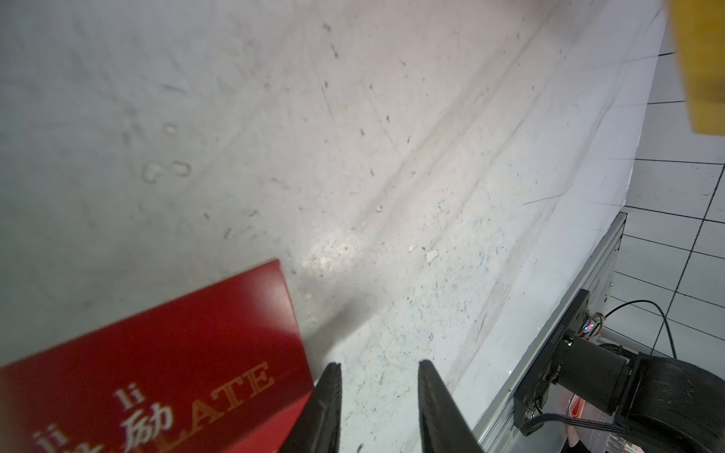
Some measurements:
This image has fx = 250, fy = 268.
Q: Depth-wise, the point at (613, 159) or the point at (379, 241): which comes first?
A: the point at (379, 241)
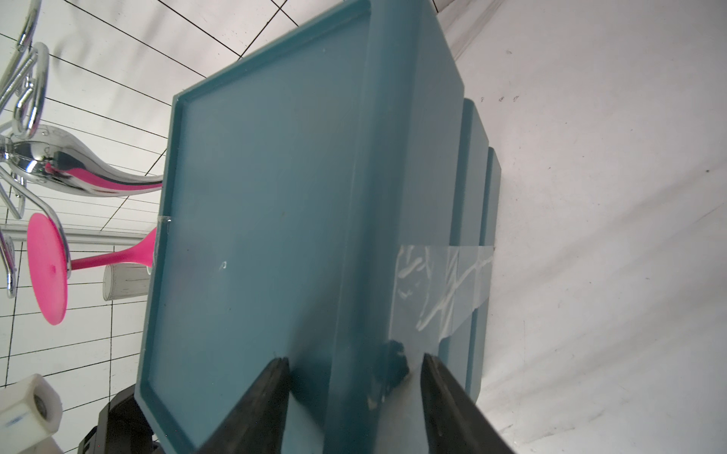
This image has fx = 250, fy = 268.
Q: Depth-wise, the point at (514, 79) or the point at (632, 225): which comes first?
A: the point at (632, 225)
